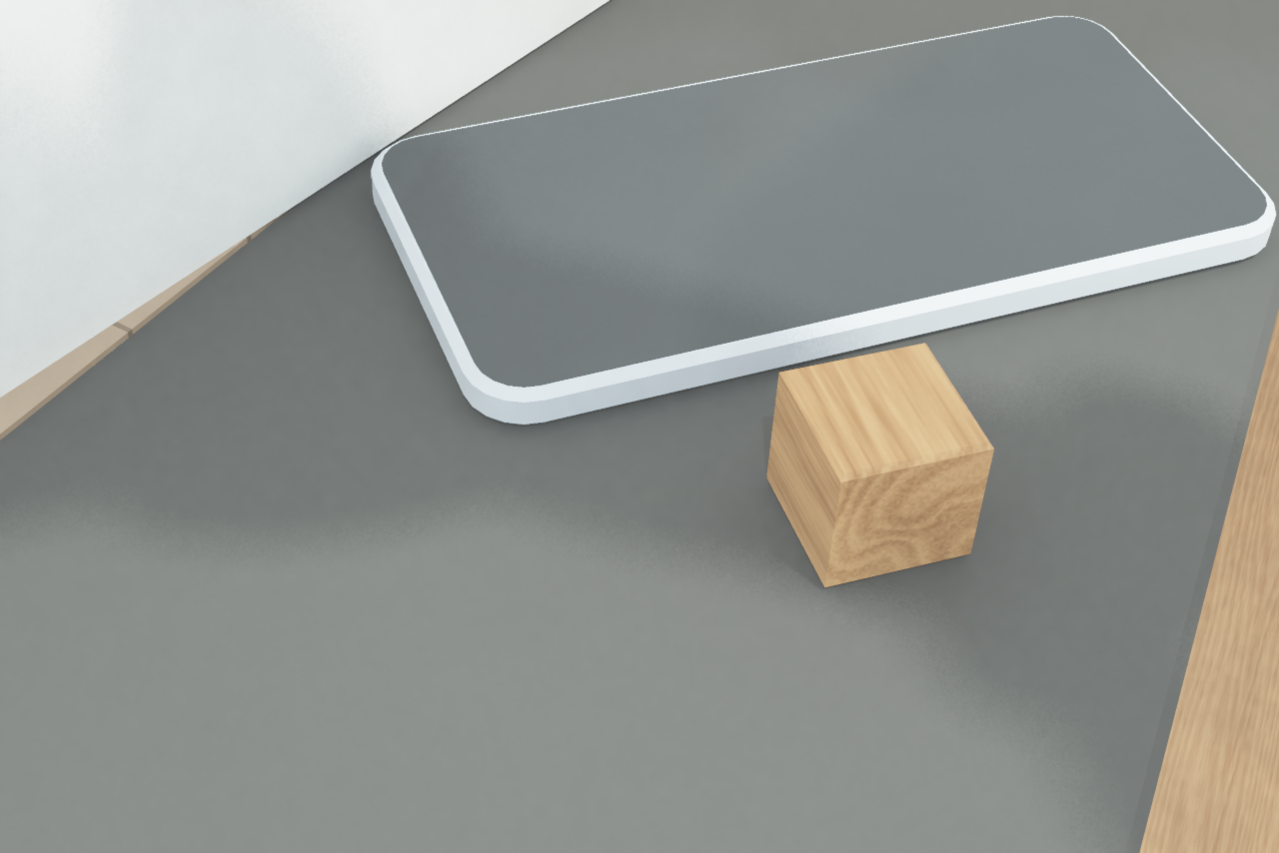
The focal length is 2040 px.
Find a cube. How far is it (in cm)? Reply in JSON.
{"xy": [877, 463], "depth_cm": 30.3}
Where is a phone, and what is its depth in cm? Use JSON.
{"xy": [802, 213], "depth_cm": 37.3}
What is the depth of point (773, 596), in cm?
31.7
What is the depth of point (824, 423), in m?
0.309
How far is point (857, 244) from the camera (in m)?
0.367
